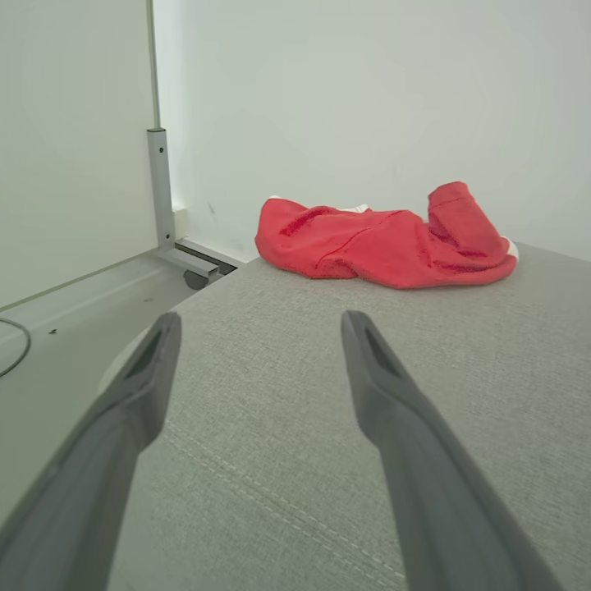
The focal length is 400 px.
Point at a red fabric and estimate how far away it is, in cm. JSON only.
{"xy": [392, 249], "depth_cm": 37.9}
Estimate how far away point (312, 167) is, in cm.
82.1
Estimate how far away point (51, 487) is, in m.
0.06
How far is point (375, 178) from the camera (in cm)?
75.4
